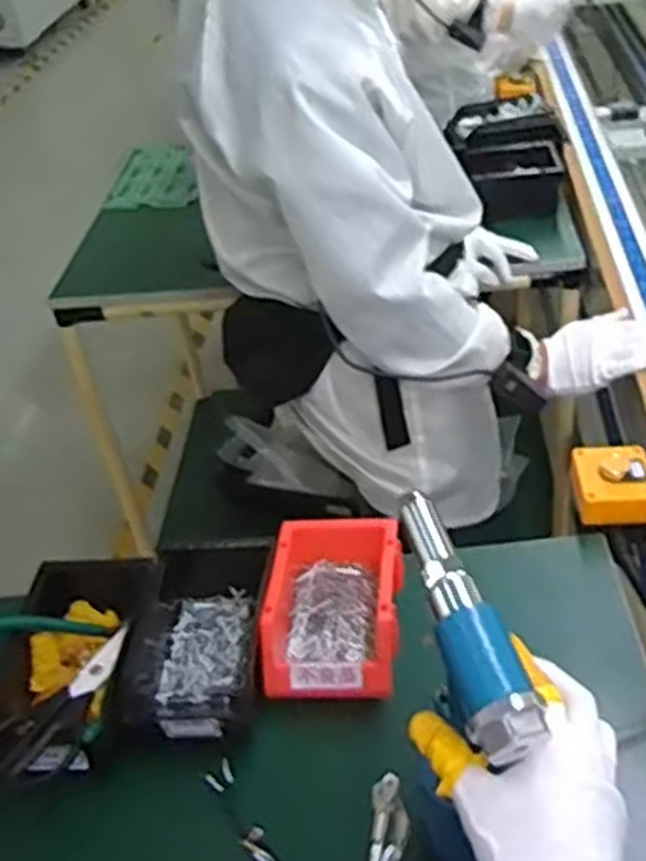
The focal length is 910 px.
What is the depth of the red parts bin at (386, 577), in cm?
79.2
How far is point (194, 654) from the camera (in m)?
0.749
